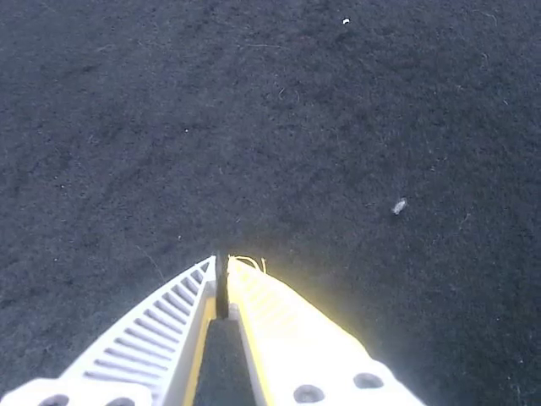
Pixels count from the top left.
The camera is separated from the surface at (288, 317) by 9.9cm.
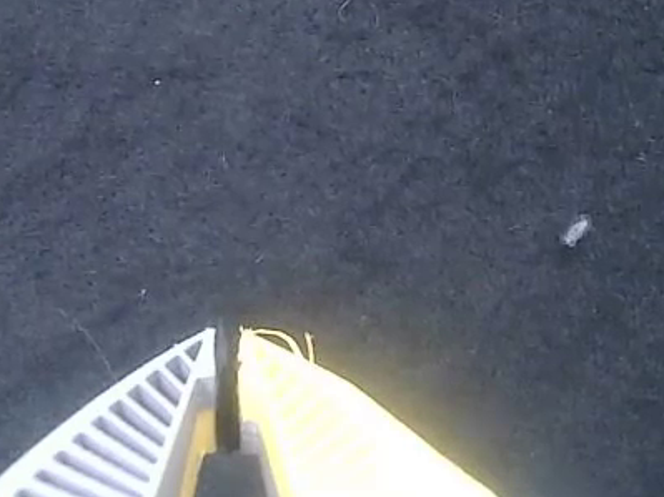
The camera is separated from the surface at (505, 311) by 17.2cm.
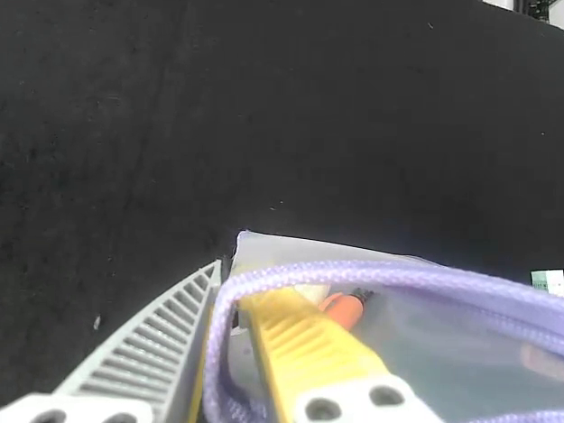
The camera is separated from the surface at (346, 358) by 8.9cm.
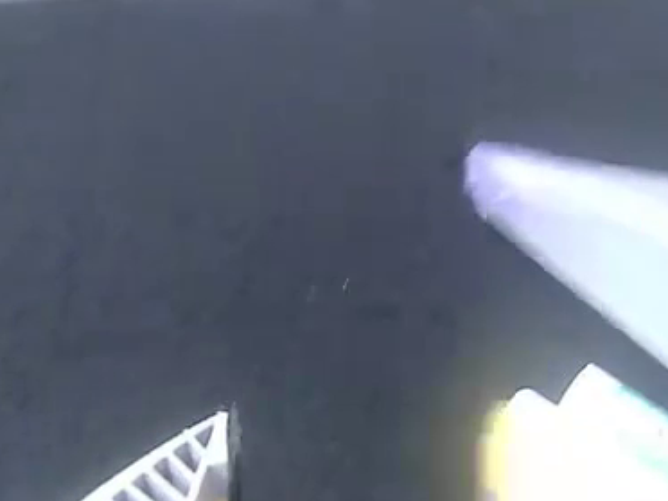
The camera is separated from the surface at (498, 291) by 32.3cm.
